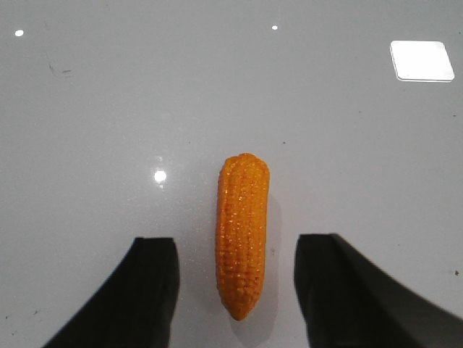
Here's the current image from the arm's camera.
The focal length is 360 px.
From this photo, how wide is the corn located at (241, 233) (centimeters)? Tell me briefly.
The width of the corn located at (241, 233) is 4.0 cm.
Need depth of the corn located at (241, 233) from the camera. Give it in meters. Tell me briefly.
The corn located at (241, 233) appears at a camera distance of 0.273 m.
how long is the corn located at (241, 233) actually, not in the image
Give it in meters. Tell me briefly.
The maximum extent of the corn located at (241, 233) is roughly 0.134 m.
